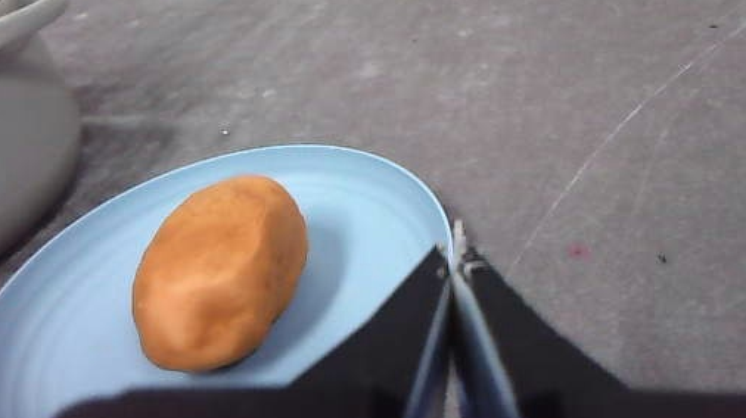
### Need the potato's length.
Maybe 8.3 cm.

### Tell me the width of the potato in the real world.
5.7 cm

### Can you tell how far the potato is from the camera?
Close to 24.5 cm.

